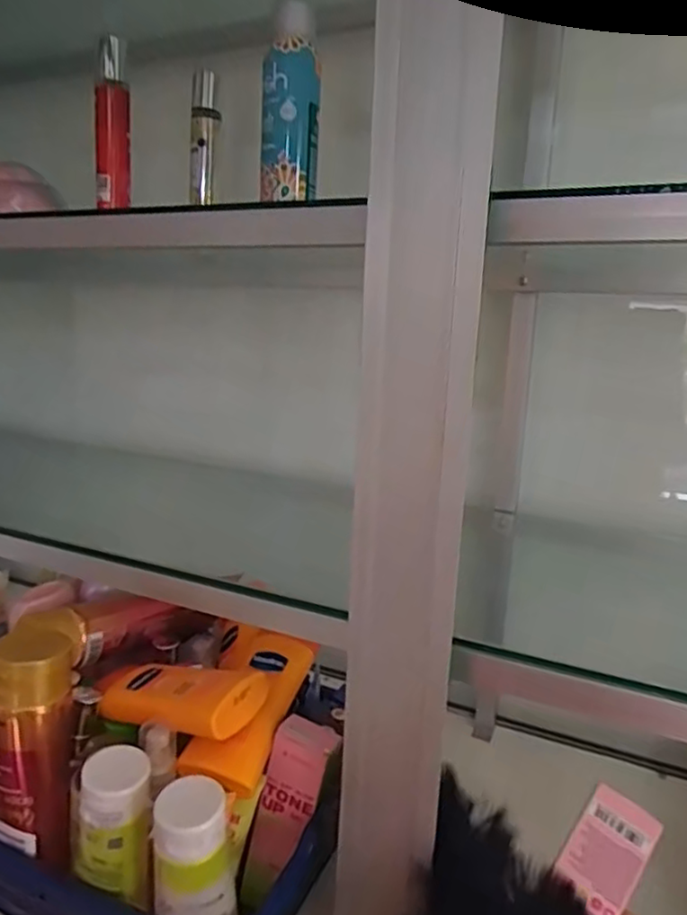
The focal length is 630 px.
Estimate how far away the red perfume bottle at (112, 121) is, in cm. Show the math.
Endpoints: (113, 35), (112, 209)
Real size ≈ 15.1 cm
Size in the image = √((113 − 112)² + (209 − 35)²) = 174 px
Depth = focal length × real size / size in the image = 630 × 15.1 / 174 = 54.7 cm
